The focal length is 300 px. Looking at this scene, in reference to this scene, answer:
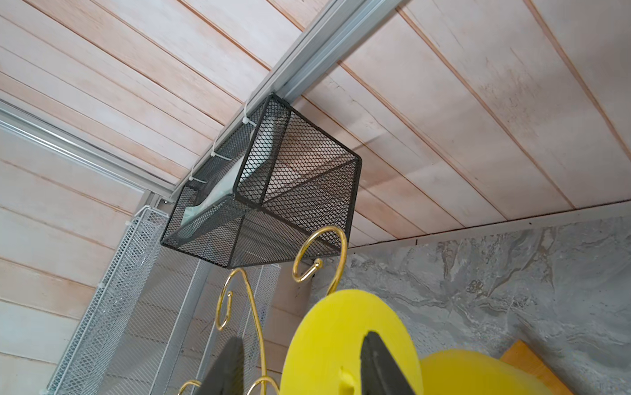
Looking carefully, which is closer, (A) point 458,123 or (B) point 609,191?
(A) point 458,123

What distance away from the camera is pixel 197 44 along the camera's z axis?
323 mm

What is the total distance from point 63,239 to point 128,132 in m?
0.224

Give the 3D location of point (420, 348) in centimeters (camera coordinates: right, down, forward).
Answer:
(15.9, 21.5, 47.7)

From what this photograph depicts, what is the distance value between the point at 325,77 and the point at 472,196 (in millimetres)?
271

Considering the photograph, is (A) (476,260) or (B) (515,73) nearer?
(B) (515,73)

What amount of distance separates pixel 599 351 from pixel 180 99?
0.556 metres

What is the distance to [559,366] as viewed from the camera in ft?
1.136

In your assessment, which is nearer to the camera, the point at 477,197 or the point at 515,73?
the point at 515,73

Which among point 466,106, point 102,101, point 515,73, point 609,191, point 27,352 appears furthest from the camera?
point 27,352

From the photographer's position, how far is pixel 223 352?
0.281ft

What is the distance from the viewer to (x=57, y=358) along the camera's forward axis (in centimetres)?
49.2

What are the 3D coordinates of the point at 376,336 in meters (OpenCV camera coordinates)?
(0.018, 0.039, 0.094)

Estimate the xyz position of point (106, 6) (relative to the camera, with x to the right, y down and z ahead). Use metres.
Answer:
(-0.228, -0.195, 0.302)

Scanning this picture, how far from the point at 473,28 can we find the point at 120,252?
2.027ft

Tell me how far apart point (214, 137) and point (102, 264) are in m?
0.332

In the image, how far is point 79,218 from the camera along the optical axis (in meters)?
0.542

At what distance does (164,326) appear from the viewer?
590 millimetres

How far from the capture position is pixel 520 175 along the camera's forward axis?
1.260ft

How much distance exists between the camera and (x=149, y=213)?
0.585 m

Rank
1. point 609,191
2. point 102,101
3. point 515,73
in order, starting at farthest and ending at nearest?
point 102,101 > point 609,191 > point 515,73

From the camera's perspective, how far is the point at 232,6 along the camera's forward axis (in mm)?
278

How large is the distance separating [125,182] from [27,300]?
0.242m
